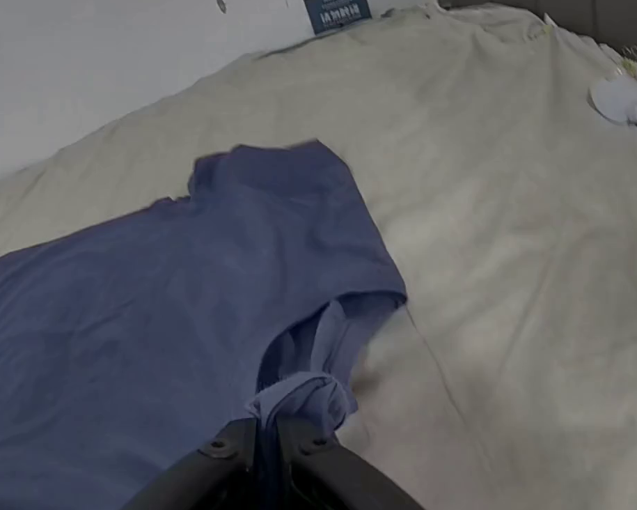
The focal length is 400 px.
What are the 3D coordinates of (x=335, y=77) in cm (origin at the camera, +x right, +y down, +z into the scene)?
(3.3, -29.9, 62.8)

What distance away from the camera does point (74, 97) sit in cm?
100.0

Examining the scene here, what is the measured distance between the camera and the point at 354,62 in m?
0.662

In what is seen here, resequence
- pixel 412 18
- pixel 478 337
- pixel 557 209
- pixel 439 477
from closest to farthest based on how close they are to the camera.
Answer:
1. pixel 439 477
2. pixel 478 337
3. pixel 557 209
4. pixel 412 18

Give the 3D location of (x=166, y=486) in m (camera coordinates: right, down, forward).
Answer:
(-0.029, 0.047, 0.067)

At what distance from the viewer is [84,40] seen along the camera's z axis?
2.973ft

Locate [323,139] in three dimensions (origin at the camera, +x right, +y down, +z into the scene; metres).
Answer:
(0.008, -0.141, 0.471)

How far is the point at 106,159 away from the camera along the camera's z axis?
2.299 ft

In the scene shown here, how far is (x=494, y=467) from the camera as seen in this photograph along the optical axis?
18.6 centimetres

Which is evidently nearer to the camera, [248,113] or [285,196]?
[285,196]

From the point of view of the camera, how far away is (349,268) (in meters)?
0.290

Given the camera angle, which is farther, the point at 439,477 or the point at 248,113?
the point at 248,113

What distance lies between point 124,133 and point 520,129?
0.806m

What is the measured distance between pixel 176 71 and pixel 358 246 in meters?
1.005

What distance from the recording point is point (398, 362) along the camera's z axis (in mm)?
249

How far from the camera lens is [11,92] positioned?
36.67 inches

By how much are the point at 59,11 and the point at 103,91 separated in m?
0.292

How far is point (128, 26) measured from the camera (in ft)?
3.014

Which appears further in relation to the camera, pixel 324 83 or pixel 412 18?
pixel 412 18

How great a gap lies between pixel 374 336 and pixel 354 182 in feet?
0.555

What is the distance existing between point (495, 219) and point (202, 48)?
1.019 metres

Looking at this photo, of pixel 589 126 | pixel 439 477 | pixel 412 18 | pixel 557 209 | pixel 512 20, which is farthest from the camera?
pixel 412 18

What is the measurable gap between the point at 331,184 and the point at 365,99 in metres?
0.214
